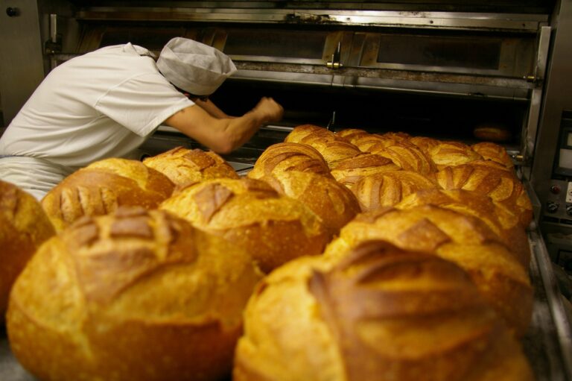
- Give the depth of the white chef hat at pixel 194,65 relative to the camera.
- 205.8 centimeters.
